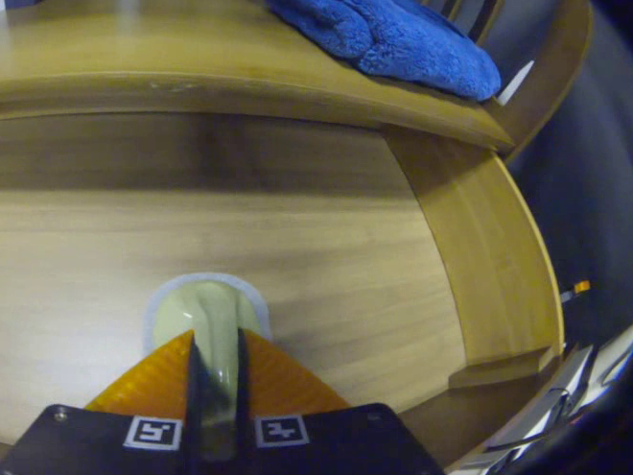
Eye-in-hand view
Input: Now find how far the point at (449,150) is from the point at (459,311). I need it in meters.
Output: distance from the point at (459,311) to the point at (449,150) is roughly 0.161 meters
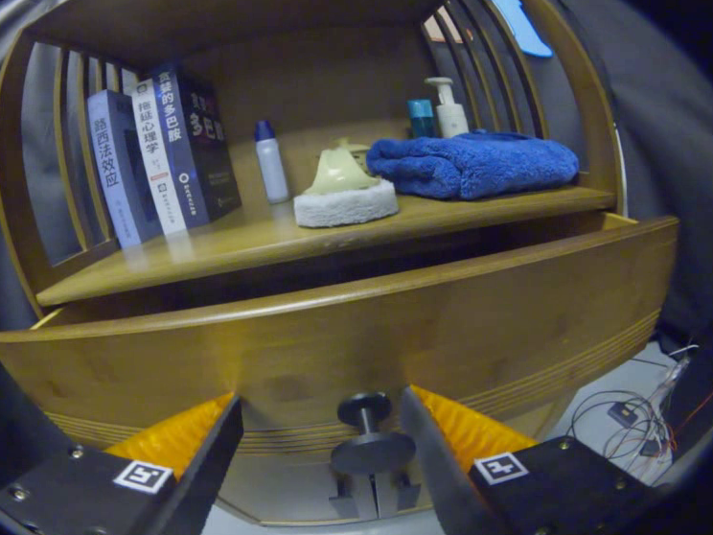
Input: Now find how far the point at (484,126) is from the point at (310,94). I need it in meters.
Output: distance from the point at (310,94) to the point at (484,126) is roughly 0.287 meters
